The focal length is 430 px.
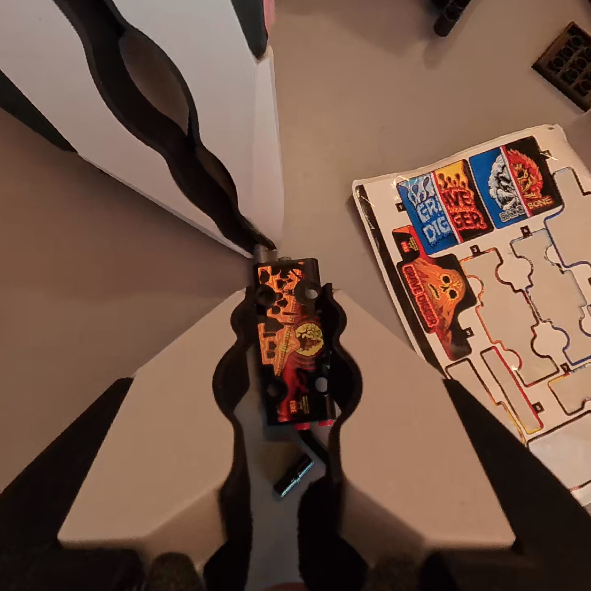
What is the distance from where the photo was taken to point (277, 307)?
14.9 centimetres

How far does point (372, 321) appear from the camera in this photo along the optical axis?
0.113m

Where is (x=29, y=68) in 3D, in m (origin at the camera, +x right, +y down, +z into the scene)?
(-0.066, -0.055, 0.111)

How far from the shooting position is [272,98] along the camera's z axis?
11.8cm

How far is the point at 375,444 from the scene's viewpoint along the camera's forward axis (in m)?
0.076

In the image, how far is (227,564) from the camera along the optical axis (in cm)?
13.4

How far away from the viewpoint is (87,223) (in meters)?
0.158

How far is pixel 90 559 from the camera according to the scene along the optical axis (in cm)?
5.6

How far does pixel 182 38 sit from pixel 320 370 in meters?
0.100

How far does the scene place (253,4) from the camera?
100mm

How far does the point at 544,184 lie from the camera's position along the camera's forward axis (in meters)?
0.189

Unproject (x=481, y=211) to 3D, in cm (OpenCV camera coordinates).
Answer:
(7.7, -3.3, 18.4)

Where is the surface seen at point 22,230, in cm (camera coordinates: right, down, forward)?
(-9.8, -2.2, 15.4)
